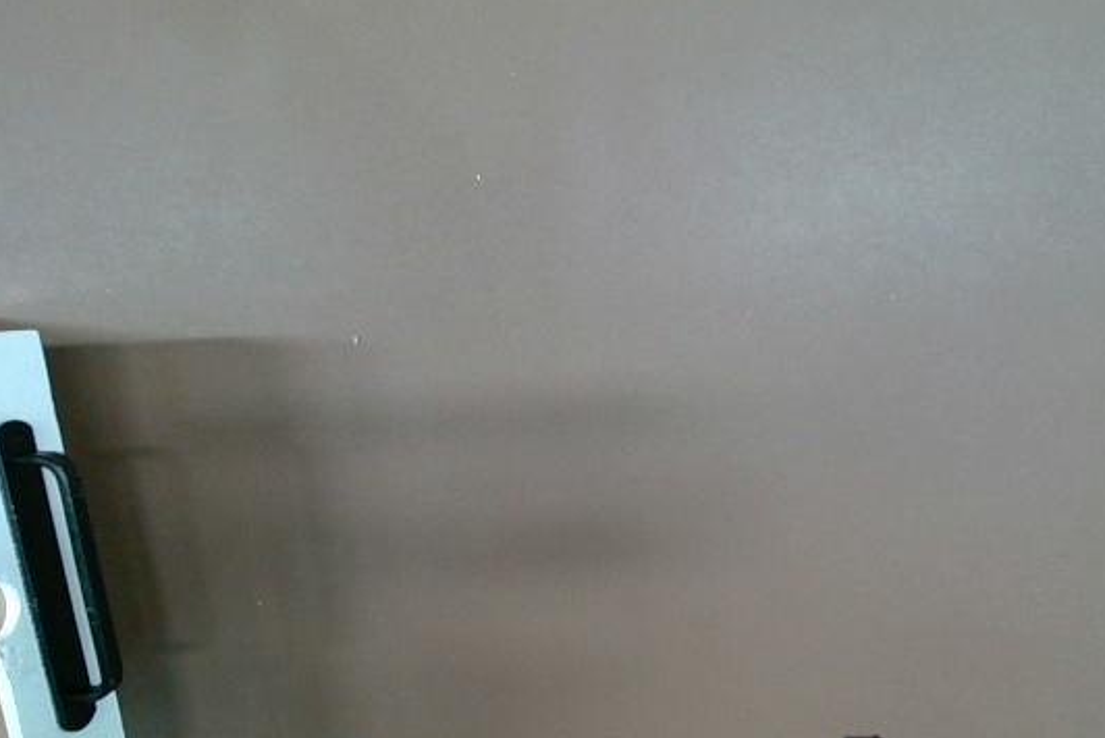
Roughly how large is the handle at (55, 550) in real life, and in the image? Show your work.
Physical size ≈ 19.9 cm
Endpoints: (27, 424), (93, 714)
Apparent size = √((93 − 27)² + (714 − 424)²) = 297 px
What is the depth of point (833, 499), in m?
0.614
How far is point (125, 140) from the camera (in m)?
0.592
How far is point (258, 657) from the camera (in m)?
0.679
